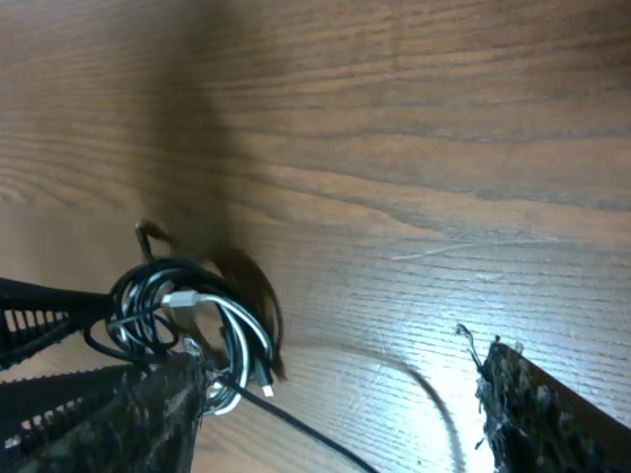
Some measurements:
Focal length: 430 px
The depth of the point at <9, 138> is 46.3 centimetres.
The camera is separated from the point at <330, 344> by 26.0 centimetres.
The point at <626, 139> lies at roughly 16.3 centimetres from the camera.
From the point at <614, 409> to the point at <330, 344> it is 14.5 centimetres.
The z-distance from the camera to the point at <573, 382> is 18.6 centimetres.
